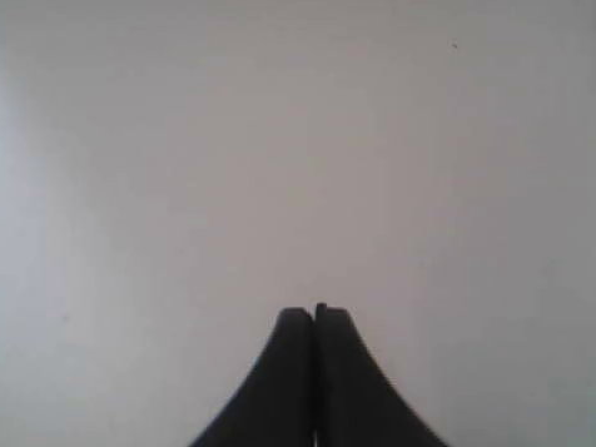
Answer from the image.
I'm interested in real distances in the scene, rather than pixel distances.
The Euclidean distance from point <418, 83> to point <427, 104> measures 22 millimetres.
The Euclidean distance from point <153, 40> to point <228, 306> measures 251 millimetres.
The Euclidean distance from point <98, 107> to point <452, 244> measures 249 millimetres.
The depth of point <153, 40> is 448 millimetres.
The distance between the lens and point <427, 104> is 361 millimetres.
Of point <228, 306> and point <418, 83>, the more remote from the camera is point <418, 83>.
